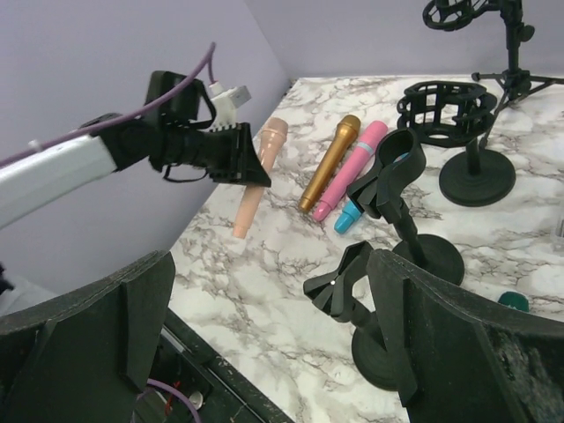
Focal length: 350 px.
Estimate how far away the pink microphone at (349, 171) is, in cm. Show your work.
Physical span ≈ 23.3 cm
Edges: (318, 220), (381, 122)
Apparent span = √((381 − 318)² + (220 − 122)²) = 117 px
Depth = focal length × physical span / apparent span = 350 × 23.3 / 117 = 69.7 cm
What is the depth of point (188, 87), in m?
0.47
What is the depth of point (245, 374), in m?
0.57
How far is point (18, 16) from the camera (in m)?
0.58
